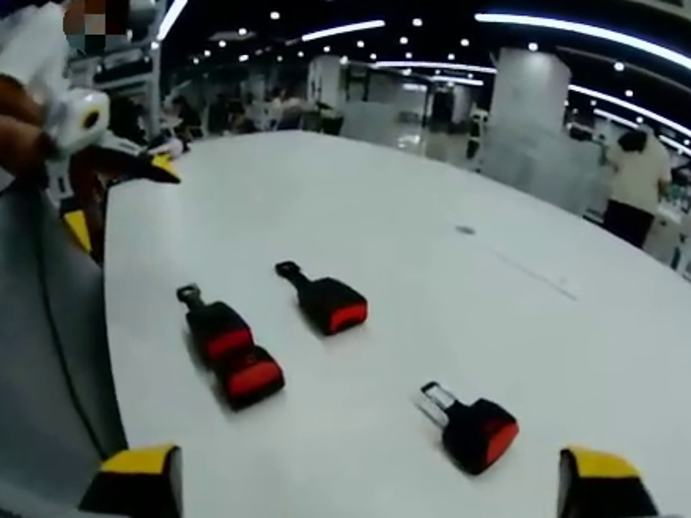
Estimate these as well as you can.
Input: Is pixel column 296, row 77 farther from the camera than pixel column 386, row 232?
Output: yes
Input: In this picture, how far from the camera is pixel column 447, row 466, in inches? Leave out the unit.
Output: 8.0
Input: How far away from the viewer does pixel column 484, row 407 sit, in inches? Leave out the unit.
Output: 8.5
